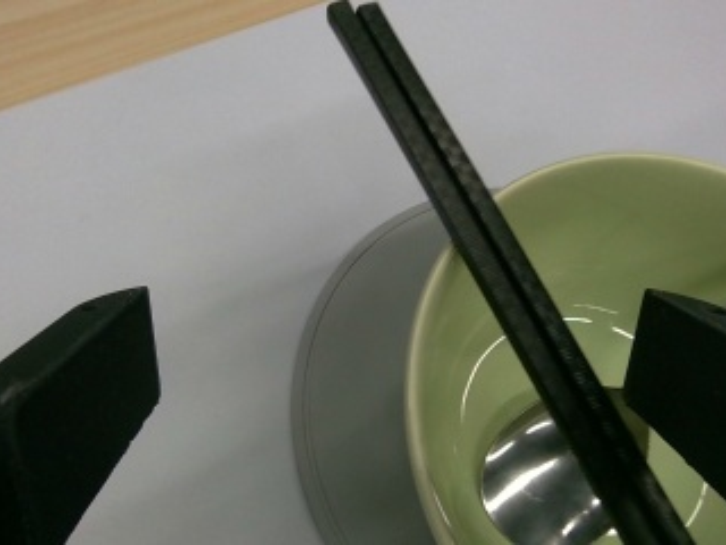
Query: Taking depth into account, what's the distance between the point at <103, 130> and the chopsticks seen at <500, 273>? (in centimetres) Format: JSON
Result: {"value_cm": 17.5}
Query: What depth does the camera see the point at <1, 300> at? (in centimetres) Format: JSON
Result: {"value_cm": 16.7}
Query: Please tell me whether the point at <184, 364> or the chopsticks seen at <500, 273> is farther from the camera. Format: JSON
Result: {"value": "point at <184, 364>"}
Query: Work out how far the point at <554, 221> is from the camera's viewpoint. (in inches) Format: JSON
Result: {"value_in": 5.3}
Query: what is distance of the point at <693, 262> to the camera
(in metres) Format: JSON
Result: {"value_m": 0.142}
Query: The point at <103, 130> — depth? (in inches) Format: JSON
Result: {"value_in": 7.7}
